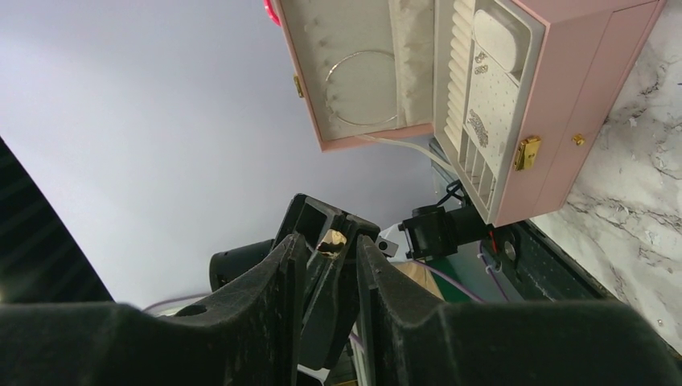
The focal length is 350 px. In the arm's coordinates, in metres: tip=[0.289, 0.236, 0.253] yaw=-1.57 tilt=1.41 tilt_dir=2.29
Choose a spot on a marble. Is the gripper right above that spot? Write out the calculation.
Marble: at (614, 228)
Where the gripper would land: right of the picture
Gap right in the picture: about 0.067 m (measured in the arm's xy plane; from this camera angle, the point appears left of the landing spot)
Gap up in the picture: about -0.167 m
Picture right, in the arm's axes = (cos(yaw), sin(yaw)) = (cos(-1.57), sin(-1.57)) = (0.001, -1.000)
Picture up, in the arm's axes = (-sin(yaw), cos(yaw)) = (1.000, 0.001)
Move = gap right * picture right + gap up * picture up = 0.067 * (0.001, -1.000) + (-0.167) * (1.000, 0.001) = (-0.167, -0.067) m
Goal = tip + move = (0.289, 0.236) + (-0.167, -0.067) = (0.122, 0.169) m
Distance to move = sqrt((-0.167)^2 + (-0.067)^2) = 0.180 m
Lined up (within 0.02 m)? 0.180 >= 0.02, so no
